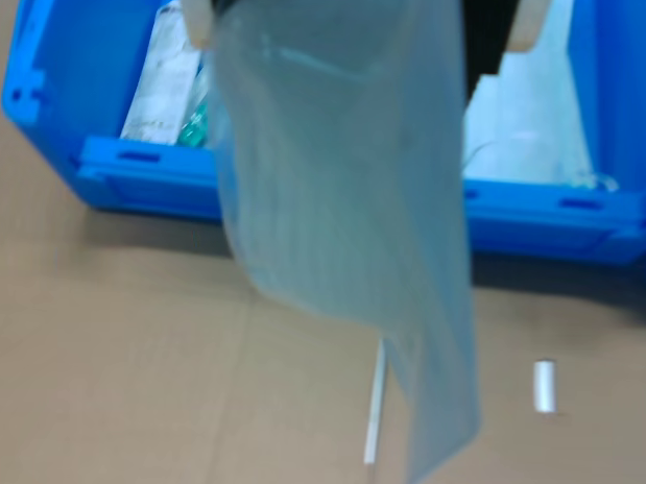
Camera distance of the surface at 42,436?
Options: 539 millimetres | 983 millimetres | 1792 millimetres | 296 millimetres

296 millimetres

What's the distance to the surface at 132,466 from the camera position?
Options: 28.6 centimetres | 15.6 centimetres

28.6 centimetres

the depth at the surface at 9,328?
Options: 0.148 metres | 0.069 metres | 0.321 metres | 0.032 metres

0.321 metres

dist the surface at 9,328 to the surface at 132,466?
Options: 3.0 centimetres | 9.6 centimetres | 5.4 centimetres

9.6 centimetres

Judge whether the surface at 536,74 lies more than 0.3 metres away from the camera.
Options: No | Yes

Yes

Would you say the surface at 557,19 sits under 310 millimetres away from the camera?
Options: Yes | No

No

